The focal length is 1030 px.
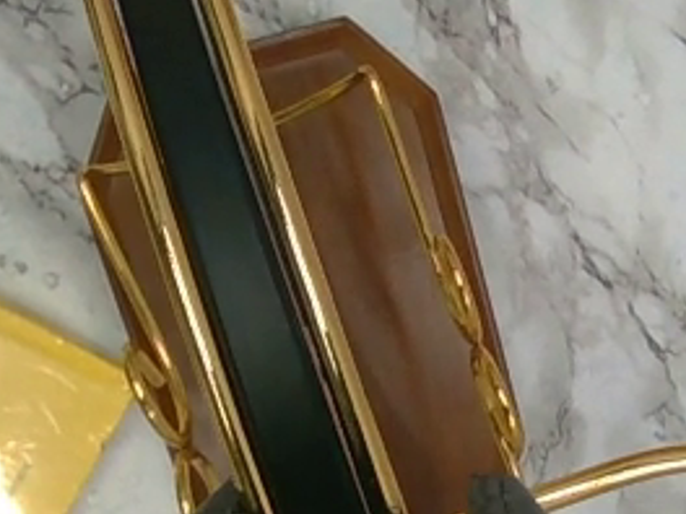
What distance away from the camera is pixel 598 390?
443 millimetres

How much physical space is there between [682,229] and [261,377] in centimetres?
35.5

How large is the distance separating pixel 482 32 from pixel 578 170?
7.0cm

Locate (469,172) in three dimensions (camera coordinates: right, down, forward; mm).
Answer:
(52, -34, 424)

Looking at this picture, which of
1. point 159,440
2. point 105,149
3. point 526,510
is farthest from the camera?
point 159,440

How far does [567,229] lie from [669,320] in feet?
0.210

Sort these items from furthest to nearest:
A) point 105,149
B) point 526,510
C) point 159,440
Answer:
point 159,440 → point 105,149 → point 526,510

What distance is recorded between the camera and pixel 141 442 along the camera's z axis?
413mm

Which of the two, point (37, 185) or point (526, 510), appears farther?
point (37, 185)

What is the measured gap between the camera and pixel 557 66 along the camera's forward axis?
42.6 centimetres

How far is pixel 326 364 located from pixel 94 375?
0.947ft

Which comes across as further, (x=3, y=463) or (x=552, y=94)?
(x=552, y=94)

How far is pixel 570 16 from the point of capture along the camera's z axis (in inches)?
16.71

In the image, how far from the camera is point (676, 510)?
0.455 m

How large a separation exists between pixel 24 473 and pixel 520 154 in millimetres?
235

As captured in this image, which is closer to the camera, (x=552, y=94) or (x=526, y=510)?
(x=526, y=510)

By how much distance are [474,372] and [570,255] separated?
2.70 inches

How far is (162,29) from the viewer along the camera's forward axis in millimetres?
135

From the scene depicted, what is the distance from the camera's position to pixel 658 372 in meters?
0.447

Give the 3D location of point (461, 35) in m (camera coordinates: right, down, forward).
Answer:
(0.048, -0.088, 0.418)

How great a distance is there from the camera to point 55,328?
15.78 inches

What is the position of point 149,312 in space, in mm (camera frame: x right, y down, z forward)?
(-71, 21, 386)

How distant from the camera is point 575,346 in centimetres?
43.9
